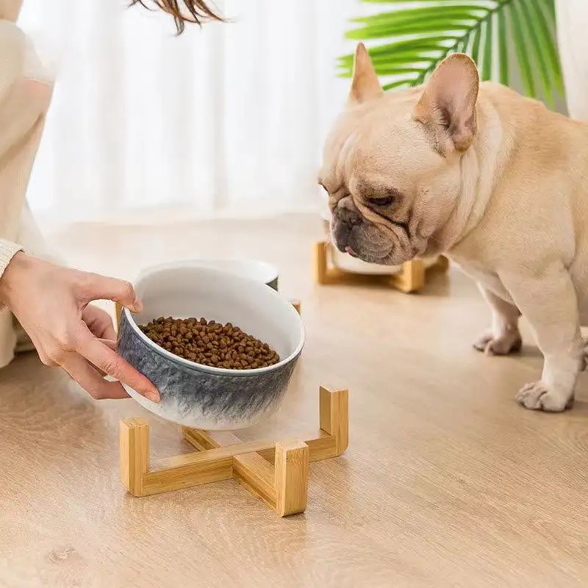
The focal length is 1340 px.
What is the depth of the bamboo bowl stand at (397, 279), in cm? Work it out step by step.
Edge pixels: (313, 254), (447, 268)
Physical size ≈ 18.6 cm
Apparent size = √((447 − 313)² + (268 − 254)²) = 135 px
Depth = focal length × physical size ÷ apparent size = 1340 × 18.6 ÷ 135 = 184.6 cm
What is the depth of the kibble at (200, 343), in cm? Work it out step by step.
Edge pixels: (140, 330), (278, 354)
Physical size ≈ 12.6 cm
Apparent size = √((278 − 140)² + (354 − 330)²) = 140 px
Depth = focal length × physical size ÷ apparent size = 1340 × 12.6 ÷ 140 = 120.6 cm
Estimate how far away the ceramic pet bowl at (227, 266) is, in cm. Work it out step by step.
Edge pixels: (183, 262), (278, 289)
Physical size ≈ 11.2 cm
Apparent size = √((278 − 183)² + (289 − 262)²) = 99 px
Depth = focal length × physical size ÷ apparent size = 1340 × 11.2 ÷ 99 = 151.6 cm
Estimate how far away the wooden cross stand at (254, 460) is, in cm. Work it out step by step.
Edge pixels: (120, 482), (348, 444)
Physical size ≈ 20.5 cm
Apparent size = √((348 − 120)² + (482 − 444)²) = 231 px
Depth = focal length × physical size ÷ apparent size = 1340 × 20.5 ÷ 231 = 118.9 cm
